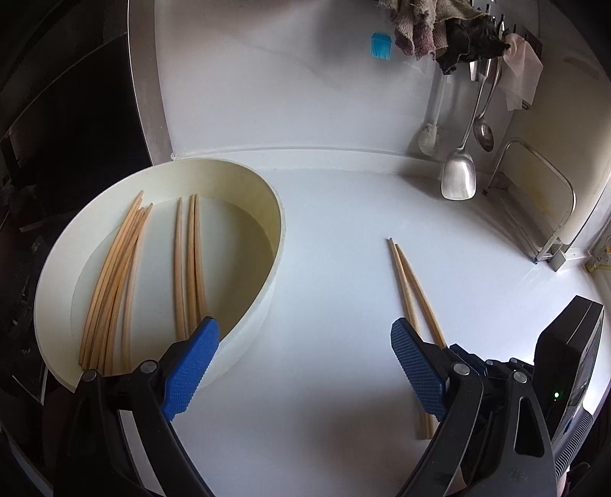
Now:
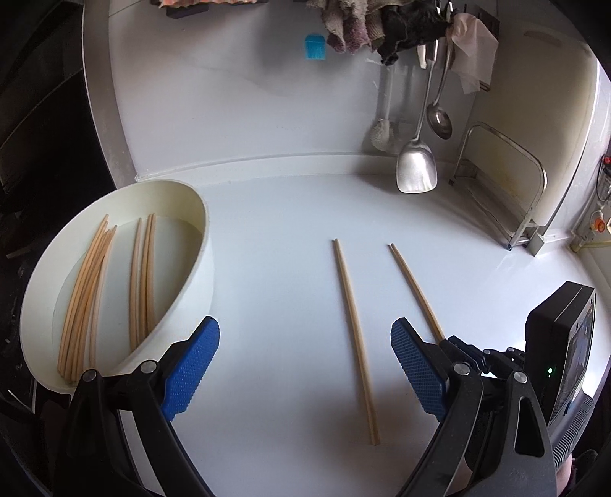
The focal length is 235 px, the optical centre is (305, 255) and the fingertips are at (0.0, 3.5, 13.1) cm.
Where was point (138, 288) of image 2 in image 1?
[184, 273]
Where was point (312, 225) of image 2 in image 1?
[357, 222]
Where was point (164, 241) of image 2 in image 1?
[210, 223]
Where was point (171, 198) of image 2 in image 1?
[219, 178]
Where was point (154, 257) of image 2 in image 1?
[201, 240]
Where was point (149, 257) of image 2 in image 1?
[195, 240]
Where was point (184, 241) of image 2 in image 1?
[235, 225]
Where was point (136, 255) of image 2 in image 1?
[178, 237]
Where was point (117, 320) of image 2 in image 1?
[157, 306]
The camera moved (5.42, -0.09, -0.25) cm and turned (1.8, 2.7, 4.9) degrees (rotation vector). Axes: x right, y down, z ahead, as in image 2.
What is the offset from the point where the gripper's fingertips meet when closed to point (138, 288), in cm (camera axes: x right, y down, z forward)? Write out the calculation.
Match in image 1: (184, 273)
Lens distortion: too large to triangulate
Depth ≈ 21.2 cm
Right of the camera ≈ -18.6 cm
Down from the camera ≈ 3.7 cm
From the fingertips = (right, down, depth) − fingertips = (-18.6, 3.7, 21.2) − (0.0, 3.5, 13.1) = (-18.6, 0.2, 8.1) cm
Between the fingers? no
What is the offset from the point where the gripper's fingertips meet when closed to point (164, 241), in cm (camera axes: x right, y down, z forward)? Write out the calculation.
Match in image 1: (210, 223)
Lens distortion: too large to triangulate
Depth ≈ 26.3 cm
Right of the camera ≈ -18.2 cm
Down from the camera ≈ -1.8 cm
From the fingertips = (right, down, depth) − fingertips = (-18.2, -1.8, 26.3) − (0.0, 3.5, 13.1) = (-18.2, -5.3, 13.2) cm
Between the fingers? no
